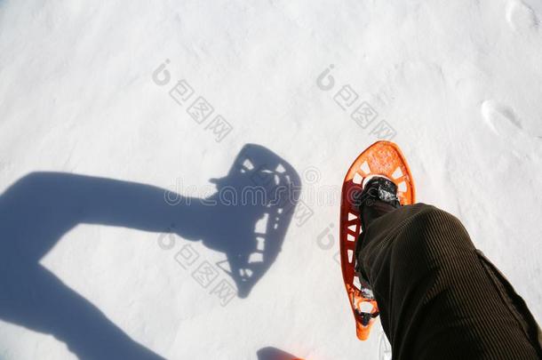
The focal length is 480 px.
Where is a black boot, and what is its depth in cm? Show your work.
Pixel: (374, 207)
Endpoints: (355, 270), (384, 178)
Apparent size = √((384 − 355)² + (270 − 178)²) = 96 px
Actual size ≈ 27.0 cm
Distance from the camera = focal length × actual size / apparent size = 480 × 27.0 / 96 = 135.0 cm
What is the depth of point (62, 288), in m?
1.31
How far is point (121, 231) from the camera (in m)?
1.35
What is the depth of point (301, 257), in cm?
135.5
